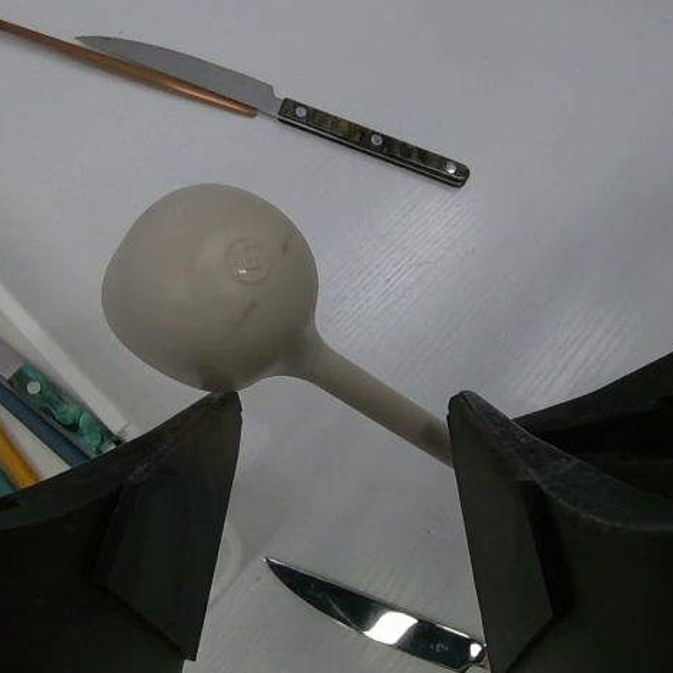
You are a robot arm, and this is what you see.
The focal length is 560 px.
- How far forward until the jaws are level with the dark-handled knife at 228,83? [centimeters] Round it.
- 23 cm in the pointing direction.
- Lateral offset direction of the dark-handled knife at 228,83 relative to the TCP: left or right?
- I'm going with left.
